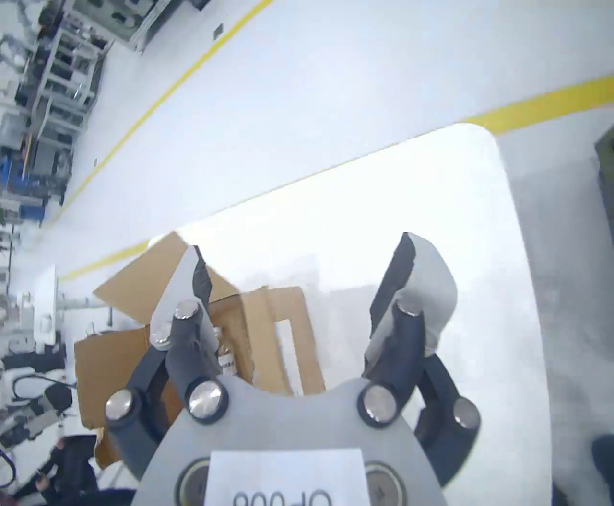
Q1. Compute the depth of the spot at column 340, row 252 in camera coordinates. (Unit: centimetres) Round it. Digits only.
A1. 41

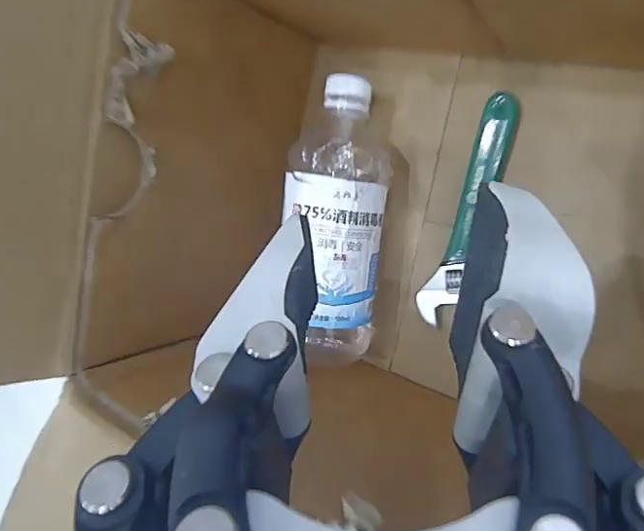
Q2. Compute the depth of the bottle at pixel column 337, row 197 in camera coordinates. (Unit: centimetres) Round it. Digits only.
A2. 27

